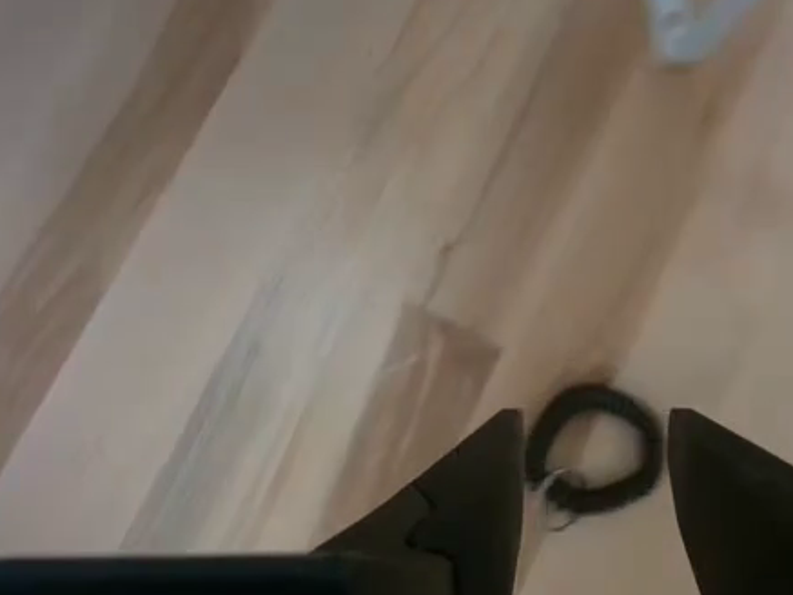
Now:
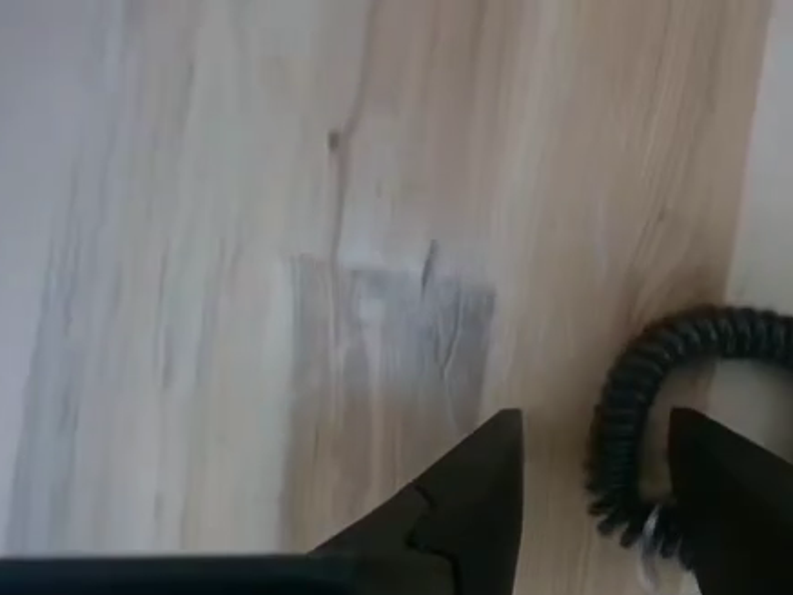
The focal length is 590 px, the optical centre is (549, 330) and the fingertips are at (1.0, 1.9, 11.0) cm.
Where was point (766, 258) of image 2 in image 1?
[643, 365]
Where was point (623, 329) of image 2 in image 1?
[557, 386]
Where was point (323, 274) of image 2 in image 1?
[417, 314]
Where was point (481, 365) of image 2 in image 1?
[481, 390]
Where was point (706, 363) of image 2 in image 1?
[596, 414]
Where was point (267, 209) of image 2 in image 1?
[399, 272]
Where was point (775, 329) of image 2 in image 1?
[633, 405]
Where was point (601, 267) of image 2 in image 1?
[560, 348]
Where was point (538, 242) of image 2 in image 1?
[530, 330]
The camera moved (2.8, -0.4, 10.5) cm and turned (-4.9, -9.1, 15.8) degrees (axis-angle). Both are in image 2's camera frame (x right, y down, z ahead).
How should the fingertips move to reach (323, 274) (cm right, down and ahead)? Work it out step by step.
Same point in image 1: (417, 314)
Lens distortion: small
Corrected for the turn = (417, 314) rotated by (4.9, 9.1, -15.8) degrees = (505, 288)
Shift in x = 505 - 323 = 182 px
Pixels from centre = 505 - 549 = -44 px
Depth = (focal length · move right - pixels from centre · move ahead) / shift = (590 · 2.8 - (-44) · 10.5) / 182 = (1652 - (-462)) / 182 = 2114 / 182 = 11.6 cm
Right of the camera = (x - centre x) · depth / focal length = (323 - 549) · 11.6 / 590 = -4.4 cm
Down from the camera = (y - centre y) · depth / focal length = (274 - 330) · 11.6 / 590 = -1.1 cm
From the fingertips = (right, down, depth) - fingertips = (-4.4, -1.1, 11.6) - (1.0, 1.9, 11.0) = (-5.4, -3.0, 0.6) cm
Between the fingers? no
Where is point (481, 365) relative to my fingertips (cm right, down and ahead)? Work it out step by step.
Same point in image 1: (481, 390)
Lens distortion: small
Corrected for the turn = (481, 390) rotated by (4.9, 9.1, -15.8) degrees = (586, 343)
Shift in x = 586 - 481 = 105 px
Pixels from centre = 586 - 549 = 37 px
Depth = (focal length · move right - pixels from centre · move ahead) / shift = (590 · 2.8 - 37 · 10.5) / 105 = (1652 - 388.5) / 105 = 1263.5 / 105 = 12.0 cm
Right of the camera = (x - centre x) · depth / focal length = (481 - 549) · 12.0 / 590 = -1.4 cm
Down from the camera = (y - centre y) · depth / focal length = (365 - 330) · 12.0 / 590 = 0.7 cm
From the fingertips = (right, down, depth) - fingertips = (-1.4, 0.7, 12.0) - (1.0, 1.9, 11.0) = (-2.4, -1.2, 1.0) cm
Between the fingers? maybe
